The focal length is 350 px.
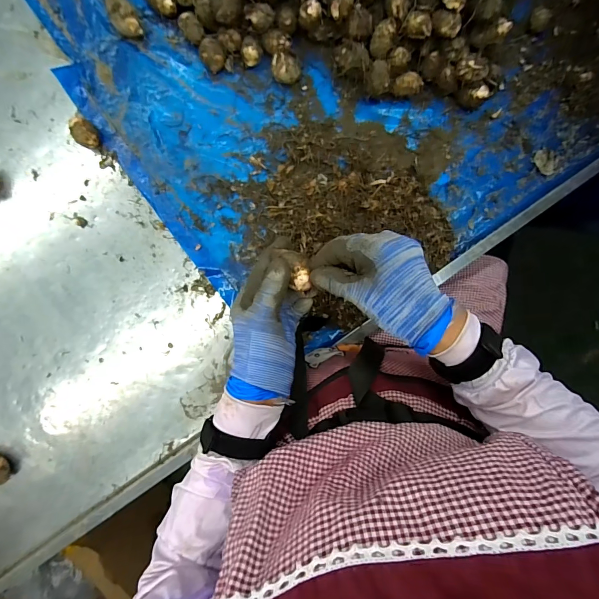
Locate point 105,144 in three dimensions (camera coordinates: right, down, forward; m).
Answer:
(-0.283, -0.226, 0.508)

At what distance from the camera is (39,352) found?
530 millimetres

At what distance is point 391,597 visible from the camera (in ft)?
0.55

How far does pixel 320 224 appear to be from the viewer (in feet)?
1.69

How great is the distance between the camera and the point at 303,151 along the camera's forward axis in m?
0.52

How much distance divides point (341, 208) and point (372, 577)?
43.6cm

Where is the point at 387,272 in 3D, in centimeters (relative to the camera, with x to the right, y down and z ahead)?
(7.9, -2.4, 31.0)

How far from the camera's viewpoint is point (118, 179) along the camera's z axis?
0.52 m

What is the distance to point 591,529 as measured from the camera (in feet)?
0.58

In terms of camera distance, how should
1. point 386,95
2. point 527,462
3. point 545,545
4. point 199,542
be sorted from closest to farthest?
point 545,545
point 527,462
point 199,542
point 386,95

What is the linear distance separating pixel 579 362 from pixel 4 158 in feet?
6.41

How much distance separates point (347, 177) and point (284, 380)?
1.075ft

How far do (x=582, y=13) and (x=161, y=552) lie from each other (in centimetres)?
89.5

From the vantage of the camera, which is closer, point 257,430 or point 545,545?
point 545,545

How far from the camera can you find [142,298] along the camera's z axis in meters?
0.54

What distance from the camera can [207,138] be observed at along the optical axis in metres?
0.52

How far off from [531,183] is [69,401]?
0.81m

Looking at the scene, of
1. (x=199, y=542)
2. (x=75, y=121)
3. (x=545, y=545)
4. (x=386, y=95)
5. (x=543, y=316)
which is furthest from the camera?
(x=543, y=316)

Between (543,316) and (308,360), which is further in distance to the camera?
(543,316)

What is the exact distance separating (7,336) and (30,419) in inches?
5.25

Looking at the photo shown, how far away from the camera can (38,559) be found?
53.9 centimetres

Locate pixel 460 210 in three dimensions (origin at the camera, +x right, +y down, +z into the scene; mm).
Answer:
(261, -144, 565)

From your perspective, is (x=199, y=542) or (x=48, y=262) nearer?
(x=199, y=542)
